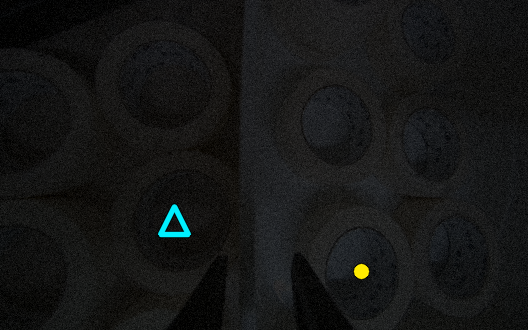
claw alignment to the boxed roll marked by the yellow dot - right: 11.6 cm; down: 11.7 cm
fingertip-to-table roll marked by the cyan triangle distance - 13.3 cm
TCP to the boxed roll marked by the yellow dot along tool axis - 7.6 cm
